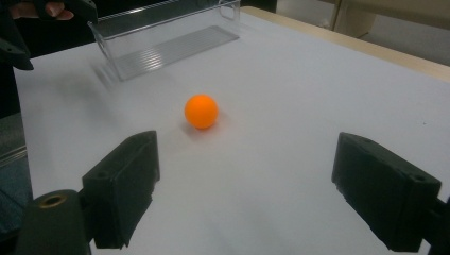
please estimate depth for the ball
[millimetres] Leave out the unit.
263
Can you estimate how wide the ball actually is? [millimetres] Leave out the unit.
40
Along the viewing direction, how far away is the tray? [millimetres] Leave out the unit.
386
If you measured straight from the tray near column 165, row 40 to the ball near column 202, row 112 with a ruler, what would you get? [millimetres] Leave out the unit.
192
